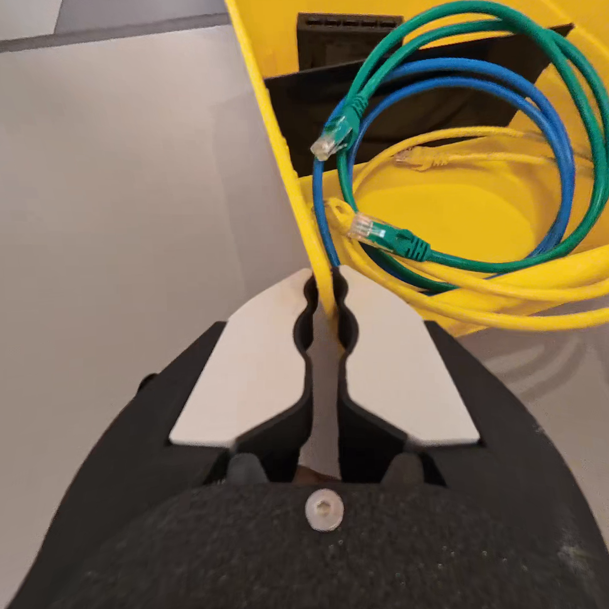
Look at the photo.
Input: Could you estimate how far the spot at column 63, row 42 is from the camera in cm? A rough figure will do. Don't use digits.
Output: thirty-four centimetres
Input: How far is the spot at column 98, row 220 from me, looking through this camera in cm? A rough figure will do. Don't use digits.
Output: twenty-four centimetres
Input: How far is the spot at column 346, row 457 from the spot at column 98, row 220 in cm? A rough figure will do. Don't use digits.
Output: twenty-four centimetres
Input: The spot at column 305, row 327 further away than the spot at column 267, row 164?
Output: no
